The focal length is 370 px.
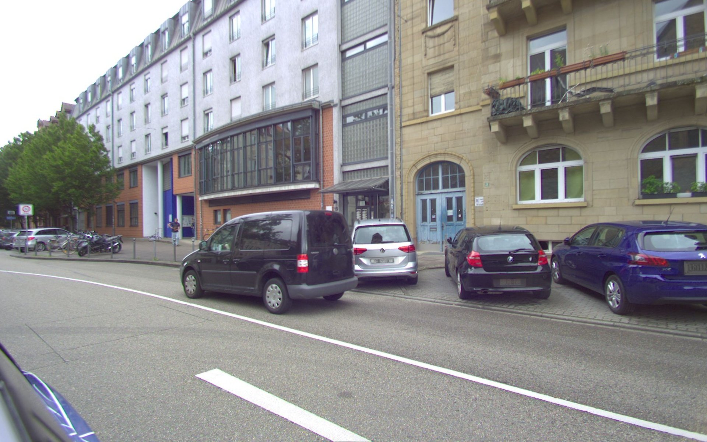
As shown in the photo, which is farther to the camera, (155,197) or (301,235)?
(155,197)

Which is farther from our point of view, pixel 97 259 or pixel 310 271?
pixel 97 259

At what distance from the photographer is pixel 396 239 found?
28.9 feet

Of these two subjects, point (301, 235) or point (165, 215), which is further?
point (165, 215)

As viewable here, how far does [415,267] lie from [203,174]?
842 inches

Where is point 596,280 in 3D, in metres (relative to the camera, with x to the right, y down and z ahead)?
(4.60, 1.09, 6.80)

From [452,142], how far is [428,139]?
41.4 inches

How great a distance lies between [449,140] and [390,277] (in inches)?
315

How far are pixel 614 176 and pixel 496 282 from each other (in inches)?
270

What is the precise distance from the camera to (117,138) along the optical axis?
3917 centimetres

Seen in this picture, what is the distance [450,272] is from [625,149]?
623 cm

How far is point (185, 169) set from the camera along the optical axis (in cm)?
3041

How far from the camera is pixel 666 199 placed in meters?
9.95

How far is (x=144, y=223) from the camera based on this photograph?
115 feet

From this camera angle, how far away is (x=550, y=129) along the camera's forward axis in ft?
38.9

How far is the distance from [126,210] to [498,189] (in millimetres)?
36904

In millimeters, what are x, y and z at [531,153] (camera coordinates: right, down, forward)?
(6389, -2232, 12759)

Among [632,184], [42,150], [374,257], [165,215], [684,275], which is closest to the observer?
[684,275]

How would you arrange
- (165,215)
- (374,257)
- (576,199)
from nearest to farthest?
(374,257), (576,199), (165,215)

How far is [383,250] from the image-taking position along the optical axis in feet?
27.9

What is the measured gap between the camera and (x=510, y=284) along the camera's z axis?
665 cm

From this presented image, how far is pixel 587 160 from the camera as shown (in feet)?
36.7

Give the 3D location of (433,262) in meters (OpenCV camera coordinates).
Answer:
(2.92, 1.41, 12.60)
